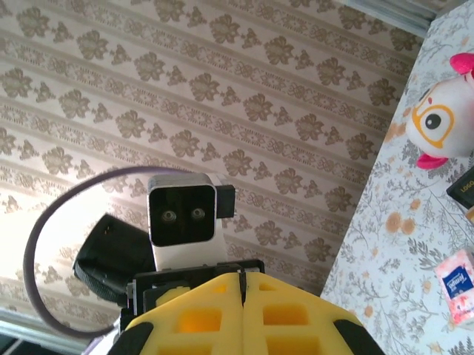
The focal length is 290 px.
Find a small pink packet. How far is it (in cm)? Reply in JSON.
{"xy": [455, 285], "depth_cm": 33.1}
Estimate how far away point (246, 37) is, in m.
0.676
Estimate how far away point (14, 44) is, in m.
0.658
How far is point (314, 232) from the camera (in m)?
0.739
